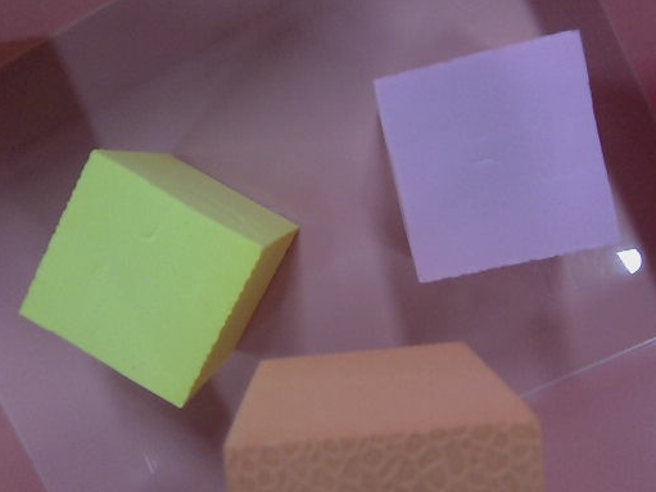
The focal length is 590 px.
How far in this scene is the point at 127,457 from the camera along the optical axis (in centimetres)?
27.0

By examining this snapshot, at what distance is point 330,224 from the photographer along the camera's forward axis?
24.7cm

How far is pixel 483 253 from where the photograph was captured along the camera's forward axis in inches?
6.93

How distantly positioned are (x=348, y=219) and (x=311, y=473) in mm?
173

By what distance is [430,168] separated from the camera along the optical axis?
6.82 inches

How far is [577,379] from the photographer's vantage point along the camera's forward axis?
9.44 inches

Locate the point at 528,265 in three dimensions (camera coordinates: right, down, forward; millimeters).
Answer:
(81, 8, 240)

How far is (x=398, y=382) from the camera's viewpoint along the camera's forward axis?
96 millimetres

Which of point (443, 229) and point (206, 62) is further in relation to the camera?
point (206, 62)

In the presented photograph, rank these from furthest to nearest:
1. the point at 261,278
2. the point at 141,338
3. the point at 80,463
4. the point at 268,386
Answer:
the point at 80,463
the point at 261,278
the point at 141,338
the point at 268,386

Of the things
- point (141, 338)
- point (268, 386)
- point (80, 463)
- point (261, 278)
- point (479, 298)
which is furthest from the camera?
point (80, 463)

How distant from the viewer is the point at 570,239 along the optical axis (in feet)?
0.565

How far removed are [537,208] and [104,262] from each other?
136mm

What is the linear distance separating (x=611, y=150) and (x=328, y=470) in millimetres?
201

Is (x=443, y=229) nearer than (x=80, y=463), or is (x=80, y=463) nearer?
(x=443, y=229)

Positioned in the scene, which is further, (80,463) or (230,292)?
(80,463)

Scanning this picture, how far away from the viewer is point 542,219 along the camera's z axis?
0.172m

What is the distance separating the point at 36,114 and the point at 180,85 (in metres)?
0.065

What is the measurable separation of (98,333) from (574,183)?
156mm

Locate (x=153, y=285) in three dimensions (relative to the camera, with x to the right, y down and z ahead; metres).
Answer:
(-0.056, 0.013, 0.191)

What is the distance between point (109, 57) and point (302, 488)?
0.729 feet

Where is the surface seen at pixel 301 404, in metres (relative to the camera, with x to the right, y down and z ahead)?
(-0.004, 0.024, 0.090)

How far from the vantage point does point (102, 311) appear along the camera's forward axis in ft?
0.638
